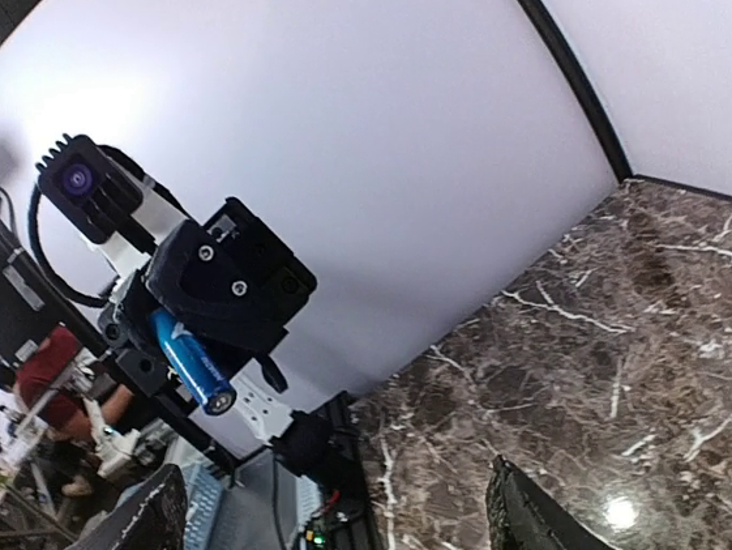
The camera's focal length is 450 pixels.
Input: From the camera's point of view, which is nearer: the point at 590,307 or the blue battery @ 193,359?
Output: the blue battery @ 193,359
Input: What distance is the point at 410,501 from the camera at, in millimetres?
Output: 543mm
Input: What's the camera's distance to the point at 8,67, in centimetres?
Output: 54.1cm
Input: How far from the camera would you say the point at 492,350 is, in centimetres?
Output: 68.3cm
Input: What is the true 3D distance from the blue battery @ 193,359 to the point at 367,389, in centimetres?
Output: 75.9cm
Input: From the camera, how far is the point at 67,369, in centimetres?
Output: 85.9cm
